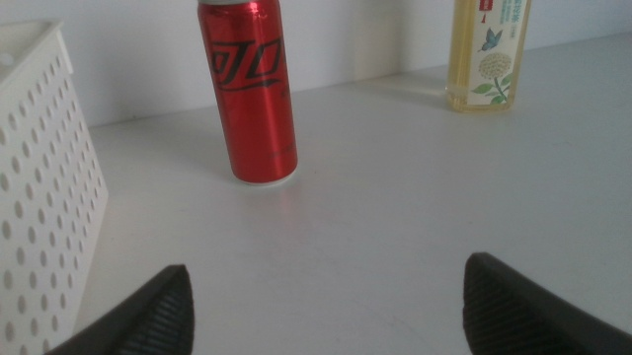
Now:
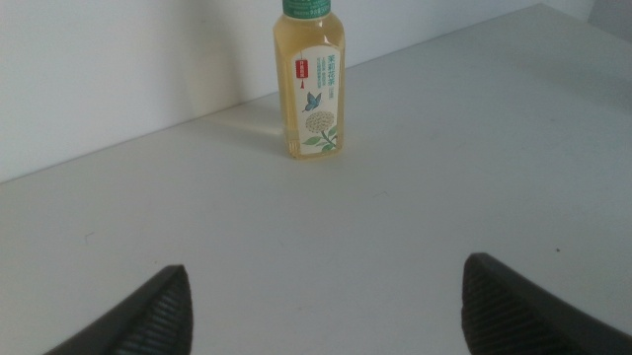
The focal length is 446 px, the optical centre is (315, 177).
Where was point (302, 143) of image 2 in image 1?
[471, 91]
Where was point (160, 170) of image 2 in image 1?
[322, 114]
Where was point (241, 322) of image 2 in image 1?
[405, 226]
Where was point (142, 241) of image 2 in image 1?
[305, 159]
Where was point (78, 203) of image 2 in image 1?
hidden
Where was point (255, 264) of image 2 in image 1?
[418, 185]
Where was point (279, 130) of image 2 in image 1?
[441, 91]
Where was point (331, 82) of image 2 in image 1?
[515, 18]
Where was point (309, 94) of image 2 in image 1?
[489, 30]
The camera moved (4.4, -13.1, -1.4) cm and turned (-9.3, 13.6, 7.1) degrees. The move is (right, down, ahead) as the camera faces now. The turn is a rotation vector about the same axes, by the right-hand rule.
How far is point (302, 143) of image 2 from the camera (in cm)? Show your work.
Same point in image 1: (471, 91)
Lens distortion: small
With the camera's turn undone = (471, 91) rotated by (9.3, -13.6, -7.1) degrees = (348, 7)
Disparity in y = 7 - 143 = -136 px
Pixels from centre = 7 - 177 = -170 px
Depth = (focal length · move down - pixels from centre · move ahead) / disparity = (446 · (-13.1) - (-170) · (-1.4)) / (-136) = (-5842.6 - 238) / (-136) = -6080.6 / (-136) = 44.7 cm
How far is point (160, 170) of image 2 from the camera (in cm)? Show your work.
Same point in image 1: (322, 114)
Lens distortion: small
With the camera's turn undone = (322, 114) rotated by (9.3, -13.6, -7.1) degrees = (200, 41)
Disparity in y = 41 - 170 = -129 px
Pixels from centre = 41 - 177 = -136 px
Depth = (focal length · move down - pixels from centre · move ahead) / disparity = (446 · (-13.1) - (-136) · (-1.4)) / (-129) = (-5842.6 - 190.4) / (-129) = -6033 / (-129) = 46.8 cm
